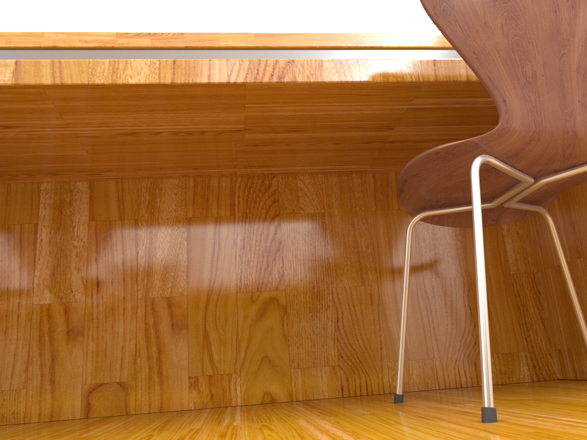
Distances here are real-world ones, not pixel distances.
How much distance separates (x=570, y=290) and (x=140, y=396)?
94cm

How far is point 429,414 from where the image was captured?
2.35ft

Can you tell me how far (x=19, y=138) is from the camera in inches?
40.3

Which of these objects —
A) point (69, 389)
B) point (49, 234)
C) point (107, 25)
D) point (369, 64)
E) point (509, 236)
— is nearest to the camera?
point (369, 64)

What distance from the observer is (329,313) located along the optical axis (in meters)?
1.24

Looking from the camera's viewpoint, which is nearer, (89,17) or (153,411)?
(153,411)

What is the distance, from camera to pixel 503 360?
4.10 ft

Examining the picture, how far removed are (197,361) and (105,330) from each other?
8.8 inches

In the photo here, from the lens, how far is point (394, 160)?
128 cm

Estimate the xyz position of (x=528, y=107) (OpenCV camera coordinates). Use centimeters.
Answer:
(35, -17, 76)

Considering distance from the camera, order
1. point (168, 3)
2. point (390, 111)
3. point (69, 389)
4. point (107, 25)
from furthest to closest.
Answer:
point (107, 25) → point (168, 3) → point (69, 389) → point (390, 111)

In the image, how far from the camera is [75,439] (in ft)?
2.41

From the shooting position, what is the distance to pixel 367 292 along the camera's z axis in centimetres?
126

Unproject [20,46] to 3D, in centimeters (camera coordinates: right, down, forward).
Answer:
(-75, -48, 140)

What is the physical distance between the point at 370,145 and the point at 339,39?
0.49 m

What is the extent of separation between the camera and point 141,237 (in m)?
1.24

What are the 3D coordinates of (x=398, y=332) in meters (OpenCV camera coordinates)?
(0.26, 0.28, 1.24)

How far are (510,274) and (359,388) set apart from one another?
494 millimetres

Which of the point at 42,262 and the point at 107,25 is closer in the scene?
the point at 42,262

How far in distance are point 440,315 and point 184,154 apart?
73cm

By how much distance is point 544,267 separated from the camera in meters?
1.28

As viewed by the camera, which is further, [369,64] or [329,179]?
[329,179]

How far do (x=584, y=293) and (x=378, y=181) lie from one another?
0.55 meters
